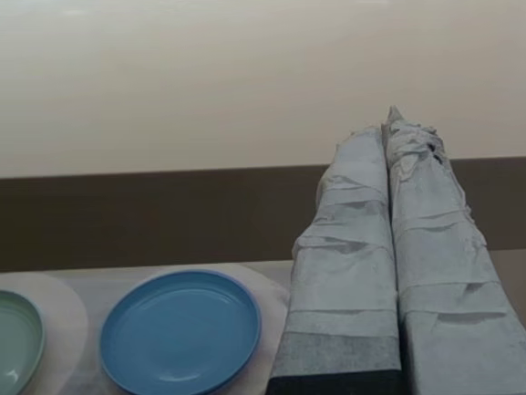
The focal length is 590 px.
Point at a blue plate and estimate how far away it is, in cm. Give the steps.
Pixel: (182, 327)
Opposite edges: (100, 336), (259, 336)
Span in the image = 259 - 100 = 159 px
Actual span ≈ 19.3 cm
Distance = focal length * actual span / span in the image = 590 * 19.3 / 159 = 71.6 cm
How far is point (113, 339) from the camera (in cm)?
71.5
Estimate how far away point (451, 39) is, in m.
0.475
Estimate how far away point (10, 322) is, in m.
0.741
